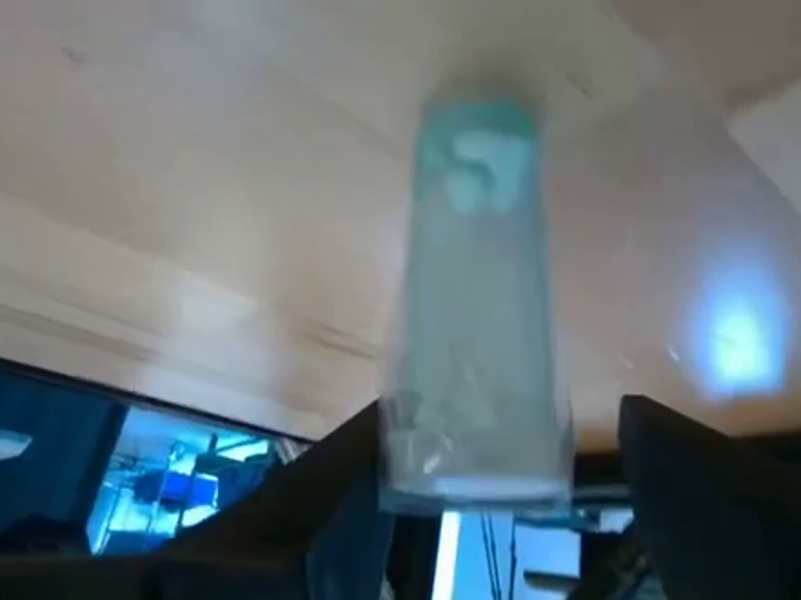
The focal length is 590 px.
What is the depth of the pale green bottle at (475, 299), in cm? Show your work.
Actual span ≈ 6.8 cm
Opposite edges: (475, 97), (475, 508)
Span in pixels = 508 - 97 = 411 px
Distance from the camera = focal length × actual span / span in pixels = 590 × 6.8 / 411 = 9.8 cm
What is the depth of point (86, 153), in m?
0.134
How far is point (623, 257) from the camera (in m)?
0.138
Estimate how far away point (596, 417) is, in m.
0.257
